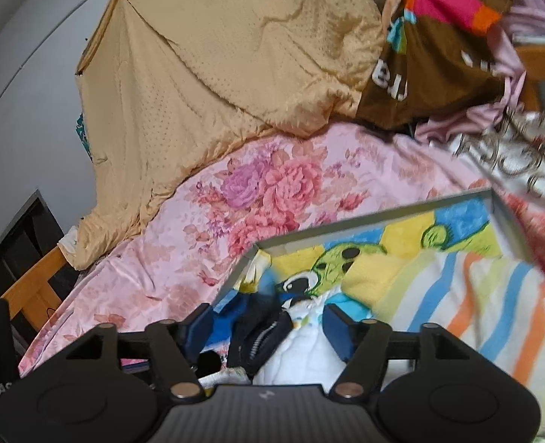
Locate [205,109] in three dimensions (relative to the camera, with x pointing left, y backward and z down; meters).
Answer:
(0.202, -0.787, -0.343)

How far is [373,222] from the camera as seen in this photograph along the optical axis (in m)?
0.34

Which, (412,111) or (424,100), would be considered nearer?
(424,100)

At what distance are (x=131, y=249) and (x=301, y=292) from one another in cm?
43.5

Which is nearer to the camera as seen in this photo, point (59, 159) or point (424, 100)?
point (424, 100)

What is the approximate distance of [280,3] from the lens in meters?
0.75

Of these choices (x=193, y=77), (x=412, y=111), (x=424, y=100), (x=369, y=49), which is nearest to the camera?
(x=424, y=100)

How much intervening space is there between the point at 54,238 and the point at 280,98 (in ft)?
5.17

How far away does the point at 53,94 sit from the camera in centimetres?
101.0

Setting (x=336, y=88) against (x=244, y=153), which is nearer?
(x=336, y=88)

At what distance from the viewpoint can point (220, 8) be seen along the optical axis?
808mm

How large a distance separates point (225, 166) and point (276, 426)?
2.214 ft

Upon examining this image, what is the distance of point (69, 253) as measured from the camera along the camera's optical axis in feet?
2.09

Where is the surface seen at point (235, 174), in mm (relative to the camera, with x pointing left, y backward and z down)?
(87, -652, -112)

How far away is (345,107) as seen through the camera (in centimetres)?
56.9

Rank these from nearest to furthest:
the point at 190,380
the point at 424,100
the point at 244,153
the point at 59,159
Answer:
the point at 190,380
the point at 424,100
the point at 244,153
the point at 59,159

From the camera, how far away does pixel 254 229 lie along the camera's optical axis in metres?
0.55

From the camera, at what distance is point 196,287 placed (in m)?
0.43

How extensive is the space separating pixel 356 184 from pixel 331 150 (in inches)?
5.42

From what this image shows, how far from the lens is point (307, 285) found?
13.36 inches

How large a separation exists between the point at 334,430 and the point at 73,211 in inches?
65.14

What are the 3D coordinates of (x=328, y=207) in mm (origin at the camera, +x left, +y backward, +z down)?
(-97, -474, -24)

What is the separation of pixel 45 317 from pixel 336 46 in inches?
40.63
